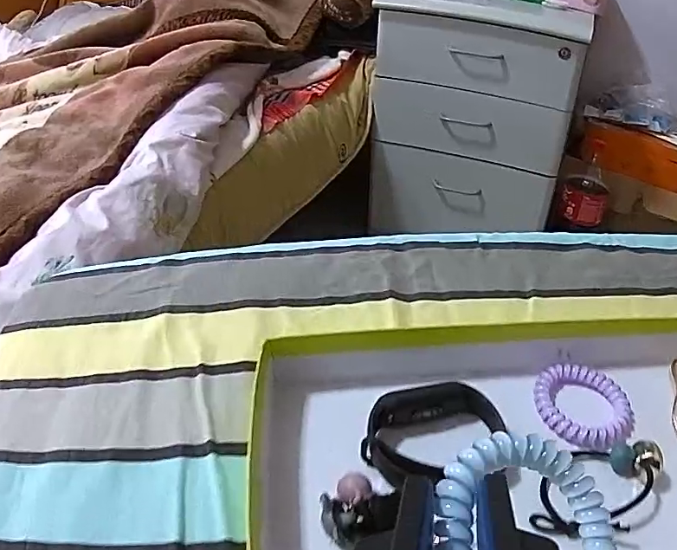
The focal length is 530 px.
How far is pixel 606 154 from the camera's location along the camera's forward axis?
3.524 feet

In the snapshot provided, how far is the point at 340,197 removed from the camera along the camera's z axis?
122.3cm

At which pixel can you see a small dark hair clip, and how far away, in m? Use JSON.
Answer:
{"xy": [352, 502], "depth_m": 0.199}

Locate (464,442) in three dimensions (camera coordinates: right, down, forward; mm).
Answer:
(58, 78, 236)

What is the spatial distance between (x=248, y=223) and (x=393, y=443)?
0.63 metres

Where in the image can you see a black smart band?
(435, 423)

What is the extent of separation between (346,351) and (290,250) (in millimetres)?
124

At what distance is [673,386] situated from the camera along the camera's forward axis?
0.800ft

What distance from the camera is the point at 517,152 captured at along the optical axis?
0.97 meters

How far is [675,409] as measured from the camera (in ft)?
0.76

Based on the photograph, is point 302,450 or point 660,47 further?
point 660,47

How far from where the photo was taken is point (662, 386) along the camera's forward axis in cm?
25.7

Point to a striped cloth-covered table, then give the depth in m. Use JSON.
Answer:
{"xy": [113, 450], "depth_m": 0.241}

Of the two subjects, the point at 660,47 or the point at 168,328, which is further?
the point at 660,47

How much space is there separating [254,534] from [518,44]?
908 millimetres

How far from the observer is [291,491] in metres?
0.22

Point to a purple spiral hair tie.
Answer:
(580, 405)

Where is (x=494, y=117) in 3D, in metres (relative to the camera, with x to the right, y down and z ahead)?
(0.281, -0.305, 0.948)

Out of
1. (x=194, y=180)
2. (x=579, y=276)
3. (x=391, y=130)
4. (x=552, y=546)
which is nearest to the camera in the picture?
(x=552, y=546)

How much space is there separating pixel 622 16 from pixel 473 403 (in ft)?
4.21

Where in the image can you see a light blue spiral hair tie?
[528,502]

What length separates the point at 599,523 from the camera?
0.371 feet
